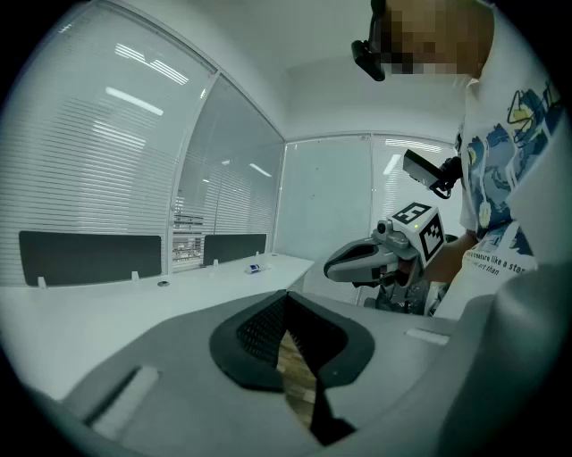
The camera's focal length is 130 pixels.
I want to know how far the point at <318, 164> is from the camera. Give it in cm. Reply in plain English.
The z-distance from the camera to the point at <318, 164> is 146.6 centimeters.

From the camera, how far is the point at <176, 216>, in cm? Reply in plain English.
Seen from the camera, the point at <176, 216> lies at a depth of 64.6 centimeters.

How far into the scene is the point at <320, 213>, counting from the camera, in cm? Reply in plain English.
The distance from the camera to the point at <320, 213> is 144.1 centimeters.

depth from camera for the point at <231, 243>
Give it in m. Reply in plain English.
Relative to the camera, the point at <231, 243> sits at a depth of 1.029 meters.

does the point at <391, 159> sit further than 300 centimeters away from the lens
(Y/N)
N

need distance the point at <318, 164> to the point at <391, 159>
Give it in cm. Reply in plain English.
Going straight from the point at <318, 164> to the point at <391, 159> covers 82.4 centimeters.

